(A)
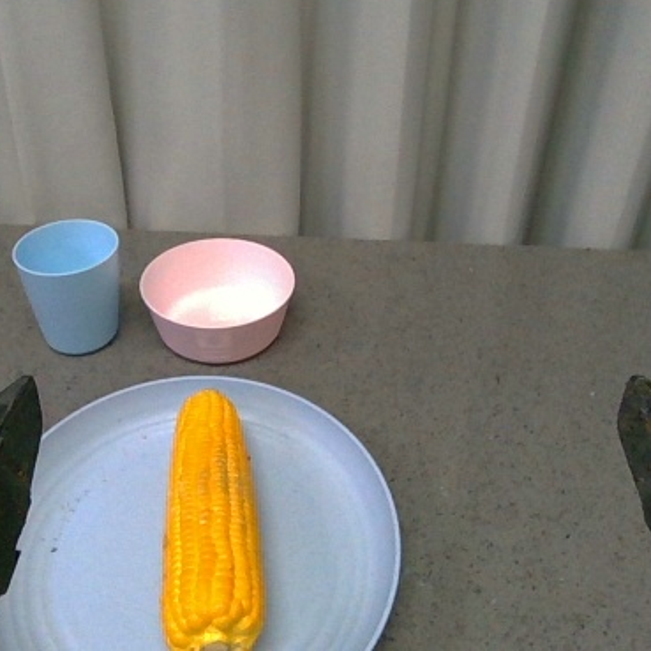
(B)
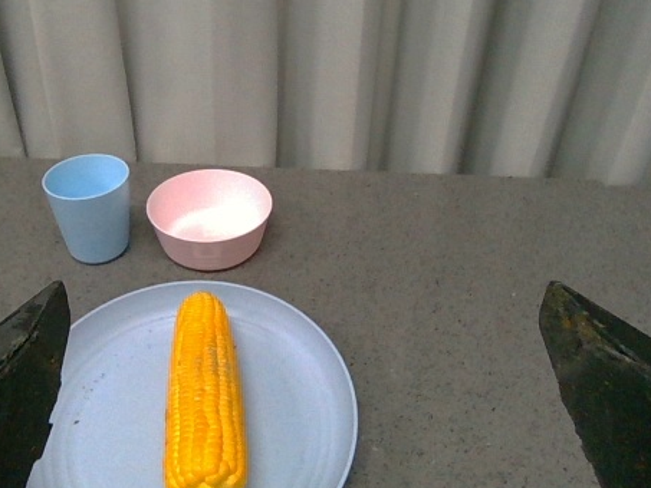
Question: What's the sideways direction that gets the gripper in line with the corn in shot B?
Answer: left

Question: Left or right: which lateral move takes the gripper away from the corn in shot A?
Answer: right

